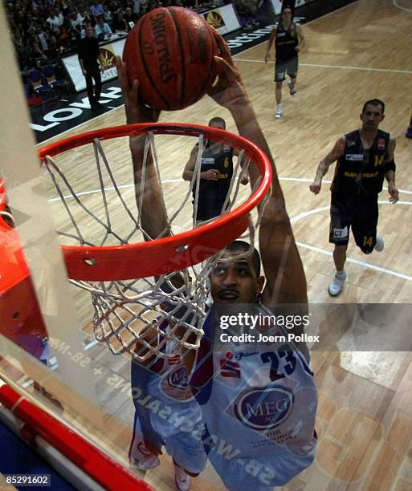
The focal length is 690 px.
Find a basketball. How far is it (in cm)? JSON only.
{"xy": [171, 58], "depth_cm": 155.0}
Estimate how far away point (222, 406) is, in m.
1.614
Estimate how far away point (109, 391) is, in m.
1.978
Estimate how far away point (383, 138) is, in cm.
219.8
